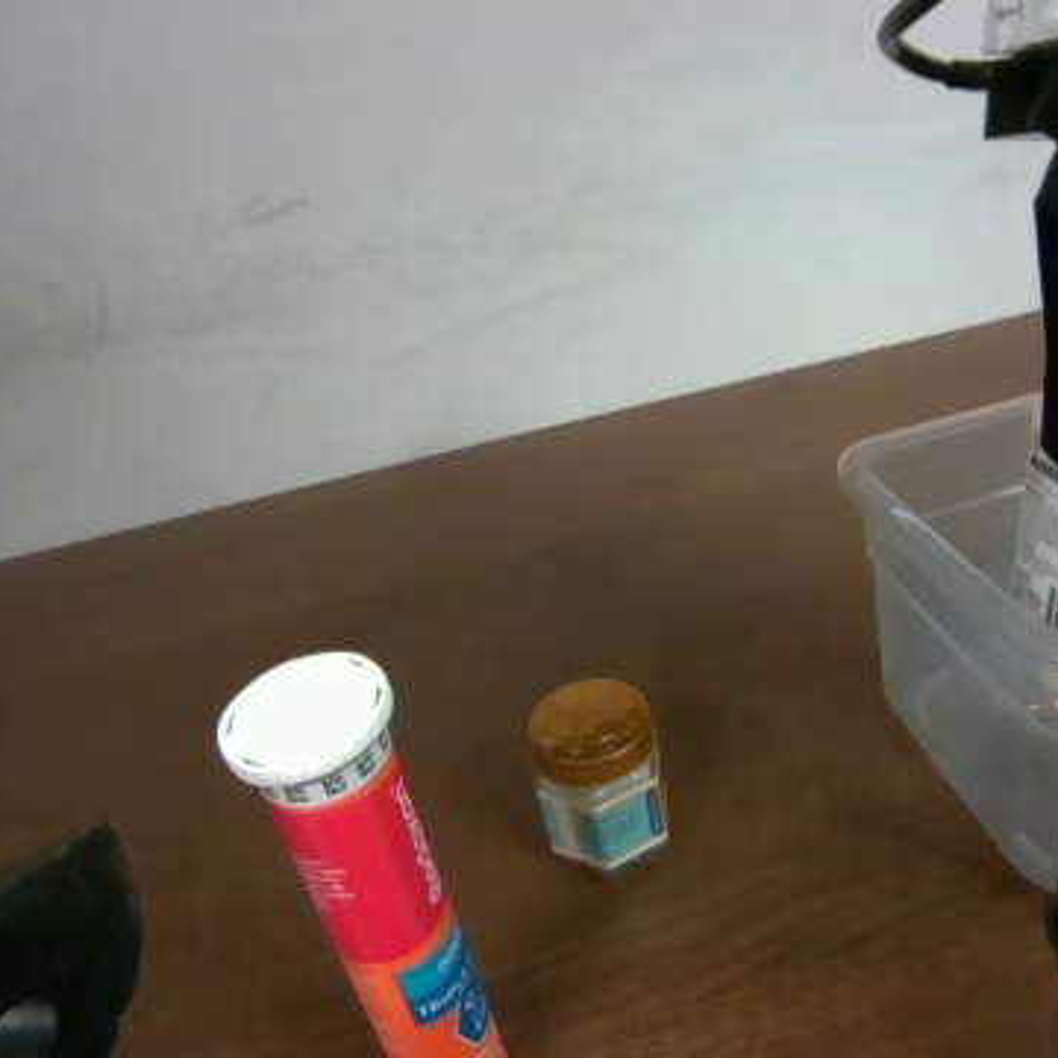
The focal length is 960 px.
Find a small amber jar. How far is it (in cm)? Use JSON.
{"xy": [592, 718], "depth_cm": 29.4}
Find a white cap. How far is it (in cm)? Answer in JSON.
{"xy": [312, 709], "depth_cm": 17.8}
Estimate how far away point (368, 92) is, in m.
0.52
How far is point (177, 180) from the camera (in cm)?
52.2
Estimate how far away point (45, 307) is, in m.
0.54
